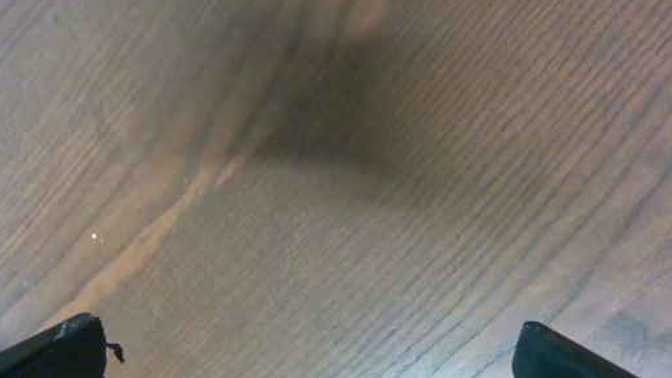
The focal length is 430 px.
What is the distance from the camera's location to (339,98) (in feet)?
0.767

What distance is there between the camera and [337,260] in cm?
22.6

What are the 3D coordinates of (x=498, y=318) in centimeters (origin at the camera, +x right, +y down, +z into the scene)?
(7.8, 6.2, 20.8)

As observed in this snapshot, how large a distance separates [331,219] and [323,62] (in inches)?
3.44

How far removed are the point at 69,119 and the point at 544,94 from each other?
0.285 metres

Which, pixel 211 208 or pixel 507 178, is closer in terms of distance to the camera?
pixel 507 178

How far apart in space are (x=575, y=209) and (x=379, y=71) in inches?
4.61

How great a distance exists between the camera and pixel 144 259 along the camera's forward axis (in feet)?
0.821

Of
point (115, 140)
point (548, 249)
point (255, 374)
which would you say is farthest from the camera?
point (115, 140)

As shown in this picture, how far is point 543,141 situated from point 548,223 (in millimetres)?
39

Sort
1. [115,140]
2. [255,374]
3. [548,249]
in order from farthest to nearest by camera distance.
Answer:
[115,140] → [255,374] → [548,249]

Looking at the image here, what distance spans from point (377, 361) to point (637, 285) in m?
0.124

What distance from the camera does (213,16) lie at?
0.838ft

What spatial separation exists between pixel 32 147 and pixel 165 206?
11.6 cm

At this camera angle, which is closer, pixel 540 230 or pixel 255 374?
pixel 540 230

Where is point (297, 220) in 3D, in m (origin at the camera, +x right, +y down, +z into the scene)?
(-0.022, 0.017, 0.232)

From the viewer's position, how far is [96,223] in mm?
260

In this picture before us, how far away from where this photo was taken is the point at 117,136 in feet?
0.861

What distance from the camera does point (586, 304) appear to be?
0.201 m

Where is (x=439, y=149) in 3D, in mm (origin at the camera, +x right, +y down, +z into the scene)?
(52, -20, 220)

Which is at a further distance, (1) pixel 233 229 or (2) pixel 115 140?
(2) pixel 115 140

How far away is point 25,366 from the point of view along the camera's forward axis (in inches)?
2.66

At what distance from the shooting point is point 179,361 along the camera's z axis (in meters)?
0.239
